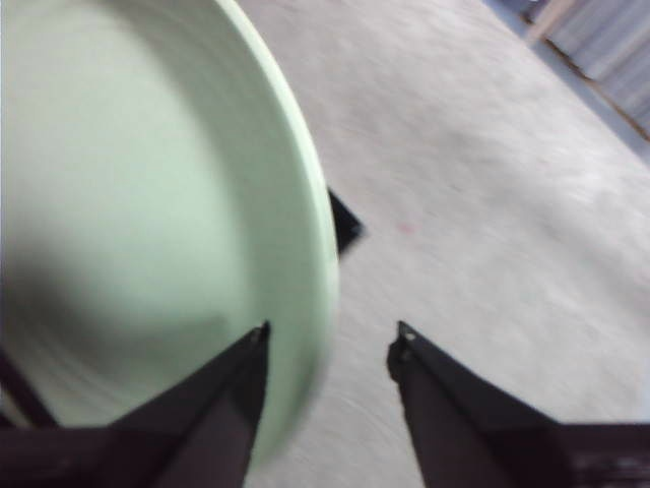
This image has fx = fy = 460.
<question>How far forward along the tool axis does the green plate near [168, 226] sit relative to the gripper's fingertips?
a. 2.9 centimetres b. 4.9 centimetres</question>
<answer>b. 4.9 centimetres</answer>
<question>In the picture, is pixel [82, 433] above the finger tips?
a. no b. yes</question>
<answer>a. no</answer>
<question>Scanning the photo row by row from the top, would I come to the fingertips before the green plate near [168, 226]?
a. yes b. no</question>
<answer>b. no</answer>
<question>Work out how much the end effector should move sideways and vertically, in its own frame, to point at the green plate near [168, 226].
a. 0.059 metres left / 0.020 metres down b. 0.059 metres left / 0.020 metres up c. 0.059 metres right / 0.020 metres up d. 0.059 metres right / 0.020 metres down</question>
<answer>b. 0.059 metres left / 0.020 metres up</answer>
